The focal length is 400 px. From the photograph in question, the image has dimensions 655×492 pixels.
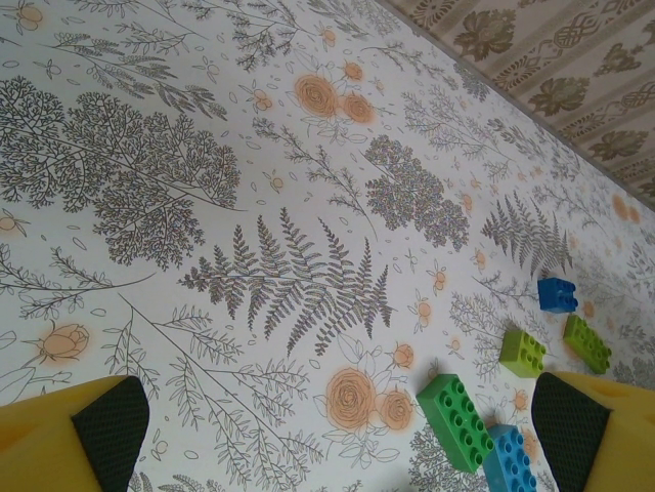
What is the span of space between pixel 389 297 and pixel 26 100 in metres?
0.265

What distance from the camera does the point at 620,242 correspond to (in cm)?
54.7

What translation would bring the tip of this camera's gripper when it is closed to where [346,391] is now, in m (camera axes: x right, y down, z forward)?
(0.009, 0.065, 0.180)

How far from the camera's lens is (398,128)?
0.373 meters

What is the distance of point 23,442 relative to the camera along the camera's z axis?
63 millimetres

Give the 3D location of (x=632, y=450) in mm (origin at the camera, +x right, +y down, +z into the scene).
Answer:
(49, 33, 64)

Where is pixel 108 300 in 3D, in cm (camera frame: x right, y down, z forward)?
(-12.1, 2.9, 21.5)

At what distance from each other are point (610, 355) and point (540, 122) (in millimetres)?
325

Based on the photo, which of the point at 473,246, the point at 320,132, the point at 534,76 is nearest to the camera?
the point at 320,132

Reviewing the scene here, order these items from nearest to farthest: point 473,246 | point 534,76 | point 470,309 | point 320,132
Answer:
point 320,132 < point 470,309 < point 473,246 < point 534,76

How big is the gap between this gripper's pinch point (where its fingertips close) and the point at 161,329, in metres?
0.164

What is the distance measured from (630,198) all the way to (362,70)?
498 millimetres

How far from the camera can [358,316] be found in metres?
0.295

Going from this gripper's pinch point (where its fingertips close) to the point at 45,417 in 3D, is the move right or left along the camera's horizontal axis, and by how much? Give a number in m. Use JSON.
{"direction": "left", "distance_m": 0.053}

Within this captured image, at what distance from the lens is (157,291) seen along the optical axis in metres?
0.229

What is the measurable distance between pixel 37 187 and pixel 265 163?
0.452 ft

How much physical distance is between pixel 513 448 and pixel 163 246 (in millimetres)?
300

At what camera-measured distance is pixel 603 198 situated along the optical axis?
55.5 centimetres

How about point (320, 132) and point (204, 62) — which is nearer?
point (204, 62)

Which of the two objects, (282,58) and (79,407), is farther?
(282,58)

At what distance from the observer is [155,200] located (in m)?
0.242

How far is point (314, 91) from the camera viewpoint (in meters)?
0.332

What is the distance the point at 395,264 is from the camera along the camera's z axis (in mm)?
326

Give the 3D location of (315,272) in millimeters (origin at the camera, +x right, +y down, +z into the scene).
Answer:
(-11, 18, 286)

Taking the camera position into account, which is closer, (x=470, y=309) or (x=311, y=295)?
(x=311, y=295)

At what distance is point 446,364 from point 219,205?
0.717ft

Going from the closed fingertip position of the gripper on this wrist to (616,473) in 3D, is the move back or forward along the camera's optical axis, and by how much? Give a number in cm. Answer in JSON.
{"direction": "back", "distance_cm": 2.6}
